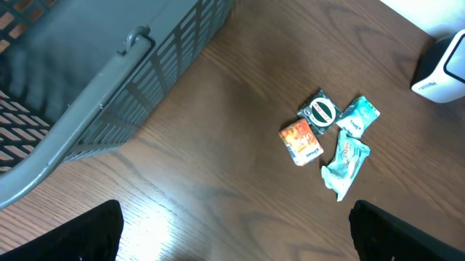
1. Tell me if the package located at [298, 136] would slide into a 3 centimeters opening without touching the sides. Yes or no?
No
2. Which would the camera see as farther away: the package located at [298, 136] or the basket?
The package
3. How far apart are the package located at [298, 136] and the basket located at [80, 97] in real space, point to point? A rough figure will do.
36 centimeters
